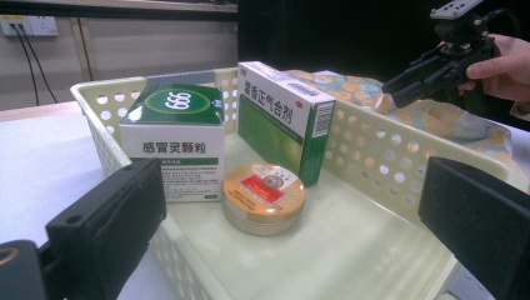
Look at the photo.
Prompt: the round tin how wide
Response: 6.5cm

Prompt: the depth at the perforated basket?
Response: 22.7cm

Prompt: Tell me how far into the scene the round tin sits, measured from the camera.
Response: 23.0cm

